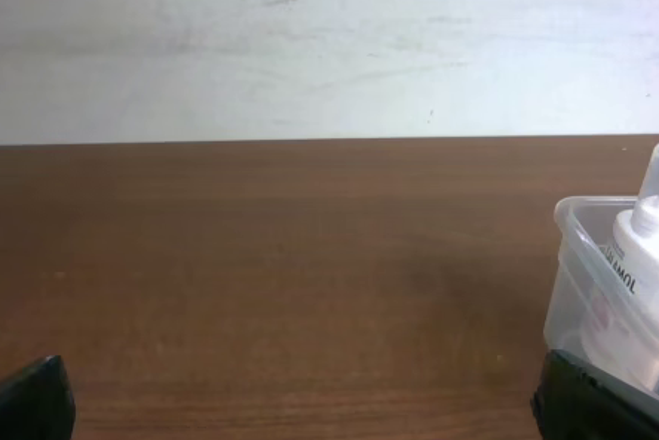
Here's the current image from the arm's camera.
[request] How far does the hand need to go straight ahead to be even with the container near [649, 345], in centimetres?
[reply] About 8.7 centimetres.
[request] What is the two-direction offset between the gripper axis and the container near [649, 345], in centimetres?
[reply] 14.6 centimetres right, 7.0 centimetres down.
